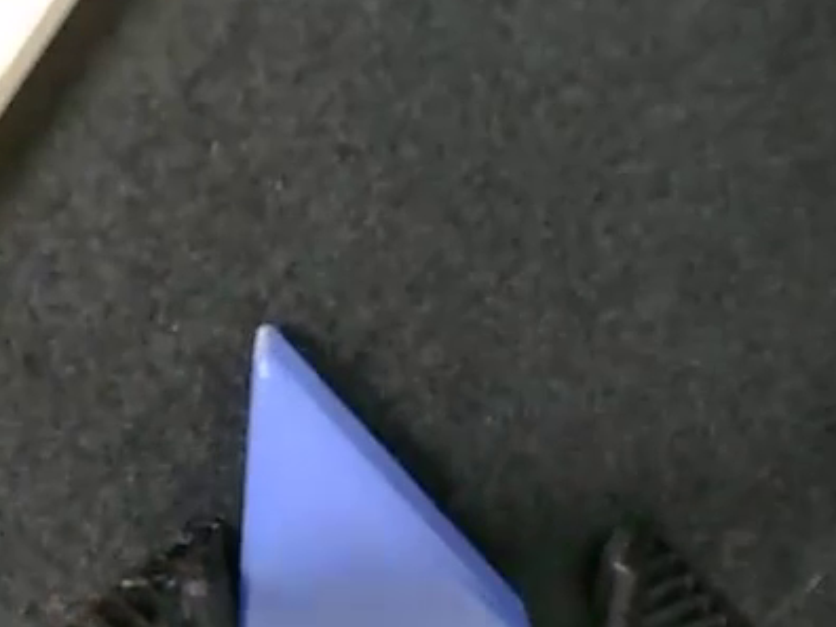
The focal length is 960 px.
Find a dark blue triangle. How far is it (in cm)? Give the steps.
Position in the image: (374, 609)
Endpoints: (241, 569), (507, 585)
Size in pixels = √((507 - 241)² + (585 - 569)²) = 266 px
Real size ≈ 3.2 cm
Distance = focal length · real size / size in pixels = 960 · 3.2 / 266 = 11.5 cm
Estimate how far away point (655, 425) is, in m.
0.110
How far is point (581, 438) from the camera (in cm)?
11.1
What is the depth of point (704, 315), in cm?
10.3
